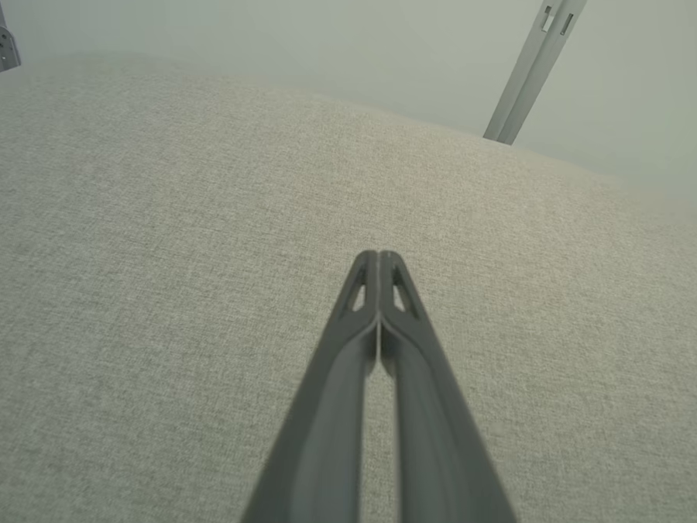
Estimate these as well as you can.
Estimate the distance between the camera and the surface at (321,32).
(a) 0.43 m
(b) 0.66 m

(b)

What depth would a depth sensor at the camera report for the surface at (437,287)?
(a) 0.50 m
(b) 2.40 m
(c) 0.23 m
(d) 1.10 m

(c)

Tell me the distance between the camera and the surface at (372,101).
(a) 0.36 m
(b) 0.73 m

(b)

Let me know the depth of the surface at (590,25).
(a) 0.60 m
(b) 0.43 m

(a)

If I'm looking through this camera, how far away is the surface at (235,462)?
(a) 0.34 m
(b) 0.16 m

(b)

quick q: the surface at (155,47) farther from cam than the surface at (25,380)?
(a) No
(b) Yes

(b)

